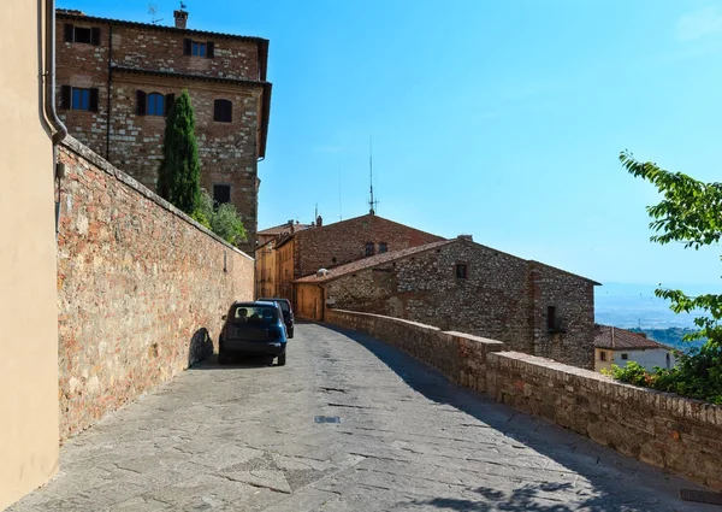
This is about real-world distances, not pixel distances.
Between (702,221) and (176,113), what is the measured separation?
2147 cm

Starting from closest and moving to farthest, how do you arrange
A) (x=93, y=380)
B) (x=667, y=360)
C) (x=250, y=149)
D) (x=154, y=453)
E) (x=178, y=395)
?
(x=154, y=453), (x=93, y=380), (x=178, y=395), (x=250, y=149), (x=667, y=360)

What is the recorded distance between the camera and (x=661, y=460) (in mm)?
4965

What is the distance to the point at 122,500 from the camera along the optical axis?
3789 mm

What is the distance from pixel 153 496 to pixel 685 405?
4.46m

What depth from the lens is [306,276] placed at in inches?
1459

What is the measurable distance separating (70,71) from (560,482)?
27035 millimetres

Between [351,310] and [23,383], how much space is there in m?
25.6

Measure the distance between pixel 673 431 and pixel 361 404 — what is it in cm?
389

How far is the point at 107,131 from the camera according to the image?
25094mm

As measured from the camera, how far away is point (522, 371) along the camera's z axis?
7449mm

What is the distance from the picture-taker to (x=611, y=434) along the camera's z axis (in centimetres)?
556

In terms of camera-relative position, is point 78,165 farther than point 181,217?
No

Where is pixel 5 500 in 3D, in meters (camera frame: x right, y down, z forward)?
(-2.33, 1.60, 3.53)

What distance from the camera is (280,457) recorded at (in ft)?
16.1

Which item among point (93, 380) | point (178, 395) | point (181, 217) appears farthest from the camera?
point (181, 217)

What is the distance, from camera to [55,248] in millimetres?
4574

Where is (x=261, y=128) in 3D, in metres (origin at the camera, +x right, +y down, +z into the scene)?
(-5.82, -7.48, 31.53)

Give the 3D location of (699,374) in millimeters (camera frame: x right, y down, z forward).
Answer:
(3235, 1126, 5137)

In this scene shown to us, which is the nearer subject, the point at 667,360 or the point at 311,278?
the point at 311,278

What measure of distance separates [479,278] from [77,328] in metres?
28.1

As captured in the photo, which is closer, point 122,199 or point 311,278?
point 122,199

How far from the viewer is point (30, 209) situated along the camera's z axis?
3957mm
